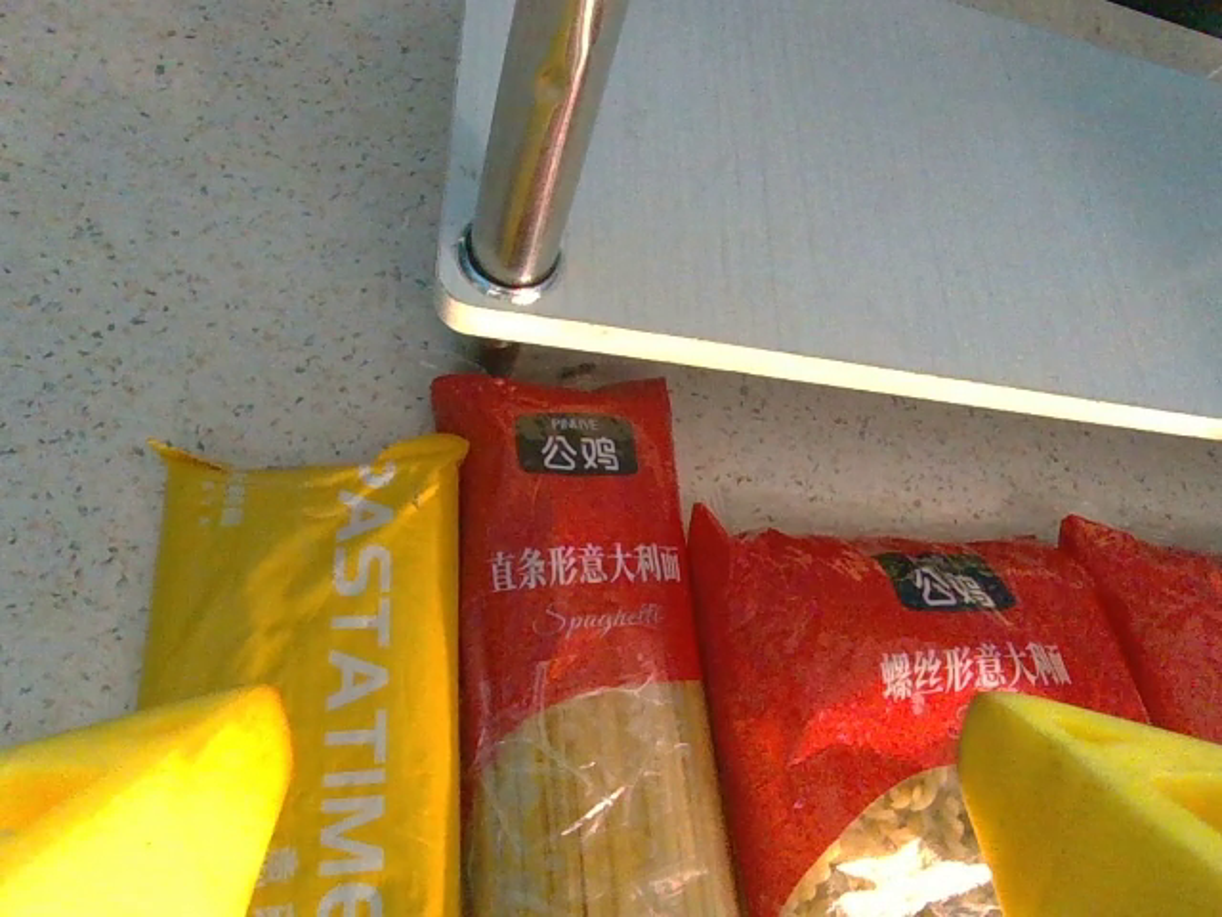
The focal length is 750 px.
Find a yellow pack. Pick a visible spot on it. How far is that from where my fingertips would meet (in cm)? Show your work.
Where the fingertips would meet: pixel (621, 730), depth ≈ 9.3 cm
Yellow pack: pixel (308, 581), depth ≈ 20.4 cm
Forward = object depth - fingertip depth = 20.4 - 9.3 = 11.1 cm
Right of the fingertips ≈ -8.5 cm
Down from the fingertips ≈ 0.0 cm
Straight-line distance = sqrt(forward^2 + right^2 + down^2) = sqrt(11.1^2 + (-8.5)^2 + 0.0^2) = 14.0 cm
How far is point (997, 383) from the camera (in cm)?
25.5
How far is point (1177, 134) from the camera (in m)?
0.347
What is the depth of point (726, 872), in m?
0.208
